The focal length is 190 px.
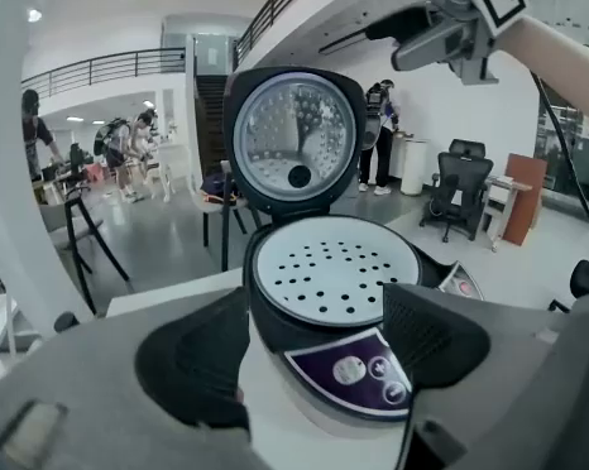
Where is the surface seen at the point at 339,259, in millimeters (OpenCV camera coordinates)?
(77, 44, 331)

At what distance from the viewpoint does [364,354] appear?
0.13m

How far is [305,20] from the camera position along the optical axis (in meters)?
1.51

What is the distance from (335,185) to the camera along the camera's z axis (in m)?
0.38

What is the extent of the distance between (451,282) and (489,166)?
1.91 meters

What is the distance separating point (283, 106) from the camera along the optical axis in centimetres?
26.7

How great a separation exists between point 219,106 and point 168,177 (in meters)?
2.30

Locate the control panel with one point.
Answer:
[360, 370]

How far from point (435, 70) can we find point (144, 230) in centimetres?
403.8

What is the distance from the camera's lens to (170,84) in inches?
150.12

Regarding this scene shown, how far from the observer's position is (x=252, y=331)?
38.4 centimetres

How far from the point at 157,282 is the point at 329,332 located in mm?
1459

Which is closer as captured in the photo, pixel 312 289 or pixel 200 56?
pixel 312 289

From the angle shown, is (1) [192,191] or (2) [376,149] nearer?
(2) [376,149]

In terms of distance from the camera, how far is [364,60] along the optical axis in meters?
2.23

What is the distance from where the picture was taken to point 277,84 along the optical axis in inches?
9.20

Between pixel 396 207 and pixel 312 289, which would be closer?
pixel 312 289

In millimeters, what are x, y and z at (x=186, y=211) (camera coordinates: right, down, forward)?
(-1306, -240, 2162)
